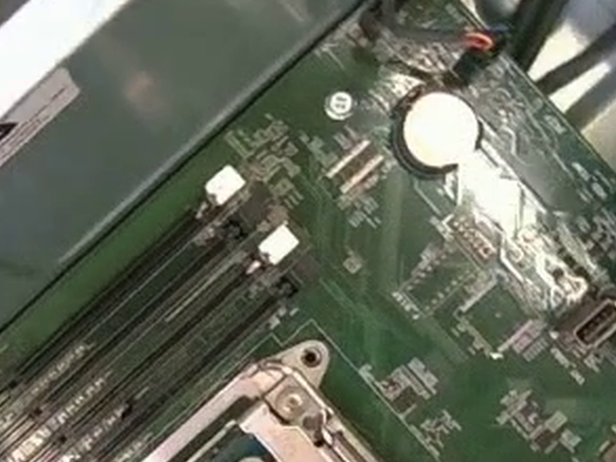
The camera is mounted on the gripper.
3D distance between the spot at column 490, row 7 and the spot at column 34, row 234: 155 mm
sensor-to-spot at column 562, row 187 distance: 242 mm
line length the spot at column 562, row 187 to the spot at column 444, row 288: 43 mm
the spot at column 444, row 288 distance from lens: 236 mm
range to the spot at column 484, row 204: 239 mm
